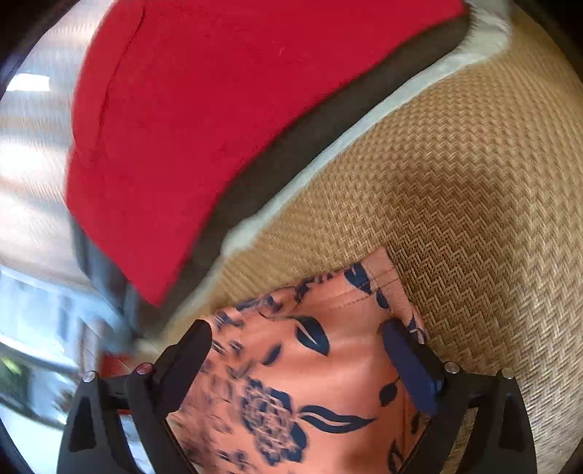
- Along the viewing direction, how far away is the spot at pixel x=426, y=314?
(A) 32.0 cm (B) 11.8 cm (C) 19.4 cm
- B
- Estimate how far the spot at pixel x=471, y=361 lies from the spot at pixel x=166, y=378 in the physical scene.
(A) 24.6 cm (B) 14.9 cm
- B
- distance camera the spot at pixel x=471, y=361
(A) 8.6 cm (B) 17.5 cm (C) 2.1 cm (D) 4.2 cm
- A
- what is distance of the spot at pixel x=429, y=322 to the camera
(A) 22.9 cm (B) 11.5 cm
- B
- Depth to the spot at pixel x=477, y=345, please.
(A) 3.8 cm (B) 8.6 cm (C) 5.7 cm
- B
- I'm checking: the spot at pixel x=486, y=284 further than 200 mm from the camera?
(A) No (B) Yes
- A
